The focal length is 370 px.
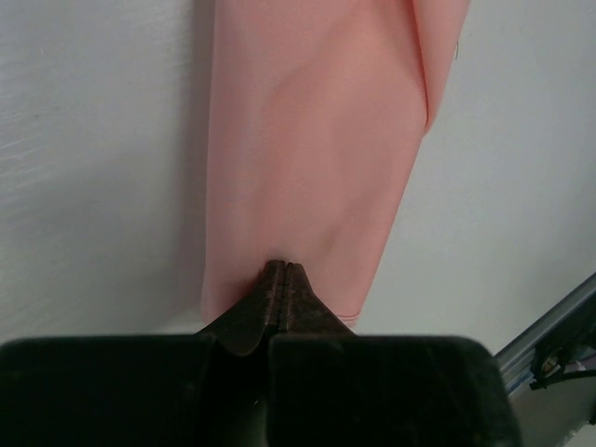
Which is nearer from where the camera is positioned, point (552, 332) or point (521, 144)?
point (521, 144)

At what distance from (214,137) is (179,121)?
0.46 inches

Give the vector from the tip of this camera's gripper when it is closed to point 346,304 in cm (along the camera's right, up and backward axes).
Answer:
(2.8, -2.1, -2.9)

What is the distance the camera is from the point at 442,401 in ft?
0.098

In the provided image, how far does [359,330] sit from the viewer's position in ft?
0.676

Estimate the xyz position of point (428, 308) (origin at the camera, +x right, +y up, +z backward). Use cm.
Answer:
(8.3, -5.2, -23.6)

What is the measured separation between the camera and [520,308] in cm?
31.9

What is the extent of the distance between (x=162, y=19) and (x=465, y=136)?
0.146 m

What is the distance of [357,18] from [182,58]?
2.42 inches

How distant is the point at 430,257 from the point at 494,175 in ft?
0.195

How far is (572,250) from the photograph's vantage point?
32.2cm

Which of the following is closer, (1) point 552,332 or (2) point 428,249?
(2) point 428,249

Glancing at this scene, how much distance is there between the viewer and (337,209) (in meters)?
0.153

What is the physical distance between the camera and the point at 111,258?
11.8 cm

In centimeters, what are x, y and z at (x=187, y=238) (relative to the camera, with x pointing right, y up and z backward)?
(-4.0, -0.4, -12.8)

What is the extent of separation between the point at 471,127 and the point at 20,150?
0.598ft

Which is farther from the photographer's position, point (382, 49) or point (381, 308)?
point (381, 308)

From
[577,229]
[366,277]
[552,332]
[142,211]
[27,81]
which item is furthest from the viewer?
[552,332]

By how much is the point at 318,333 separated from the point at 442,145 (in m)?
0.133

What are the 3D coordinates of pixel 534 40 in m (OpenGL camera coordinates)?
(0.114, 0.092, -0.176)

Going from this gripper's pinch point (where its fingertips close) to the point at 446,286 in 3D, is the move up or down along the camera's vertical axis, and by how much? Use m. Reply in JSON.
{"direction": "down", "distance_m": 0.021}

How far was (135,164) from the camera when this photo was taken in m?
0.109

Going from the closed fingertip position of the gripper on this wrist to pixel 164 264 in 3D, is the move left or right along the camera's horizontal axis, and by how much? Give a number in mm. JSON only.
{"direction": "left", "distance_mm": 42}

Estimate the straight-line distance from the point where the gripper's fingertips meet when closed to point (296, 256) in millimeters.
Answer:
6

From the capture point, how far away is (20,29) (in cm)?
8.4

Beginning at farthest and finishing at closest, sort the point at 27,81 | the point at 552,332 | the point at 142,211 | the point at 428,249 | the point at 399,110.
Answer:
1. the point at 552,332
2. the point at 428,249
3. the point at 399,110
4. the point at 142,211
5. the point at 27,81

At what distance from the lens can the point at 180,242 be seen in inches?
5.02
